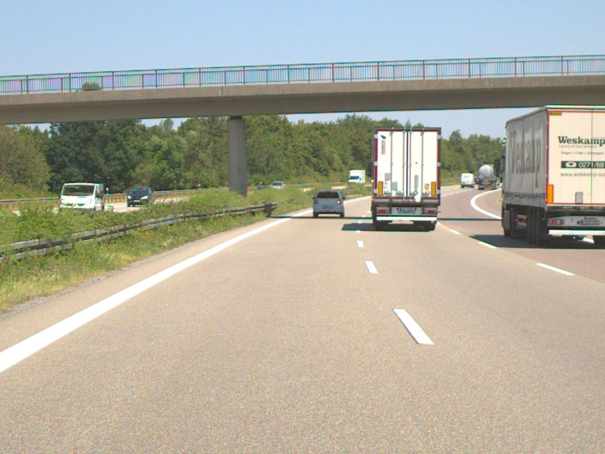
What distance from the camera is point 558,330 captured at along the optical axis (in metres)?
21.6

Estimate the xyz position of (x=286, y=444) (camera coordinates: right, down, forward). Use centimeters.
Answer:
(-10, 130, 1177)

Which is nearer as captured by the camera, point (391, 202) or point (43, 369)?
point (43, 369)

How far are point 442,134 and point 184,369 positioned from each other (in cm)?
5862

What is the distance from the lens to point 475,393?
1472cm

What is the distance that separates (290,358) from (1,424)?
5.34 meters

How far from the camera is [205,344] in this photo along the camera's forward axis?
1912 cm

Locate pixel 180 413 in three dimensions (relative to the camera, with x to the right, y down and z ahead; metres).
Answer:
(-0.83, 1.26, 13.37)

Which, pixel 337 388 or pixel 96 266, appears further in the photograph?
pixel 96 266

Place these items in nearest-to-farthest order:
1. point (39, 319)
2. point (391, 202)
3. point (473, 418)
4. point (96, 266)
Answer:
point (473, 418), point (39, 319), point (96, 266), point (391, 202)

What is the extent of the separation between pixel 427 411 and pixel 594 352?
553cm

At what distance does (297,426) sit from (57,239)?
25.1 metres

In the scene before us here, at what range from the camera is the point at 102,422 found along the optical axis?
12813 millimetres

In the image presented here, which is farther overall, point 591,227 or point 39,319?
point 591,227

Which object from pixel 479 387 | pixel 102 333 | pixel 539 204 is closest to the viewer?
pixel 479 387

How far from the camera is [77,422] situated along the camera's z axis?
12796 mm

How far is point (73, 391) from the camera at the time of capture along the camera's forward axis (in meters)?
14.8

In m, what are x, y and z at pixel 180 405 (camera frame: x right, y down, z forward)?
(-0.86, 1.24, 13.80)

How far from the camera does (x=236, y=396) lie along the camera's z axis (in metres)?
14.4

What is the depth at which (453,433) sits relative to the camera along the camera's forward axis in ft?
40.7

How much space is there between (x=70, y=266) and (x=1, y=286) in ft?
19.2

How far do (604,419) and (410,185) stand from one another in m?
61.7

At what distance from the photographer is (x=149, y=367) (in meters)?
16.7
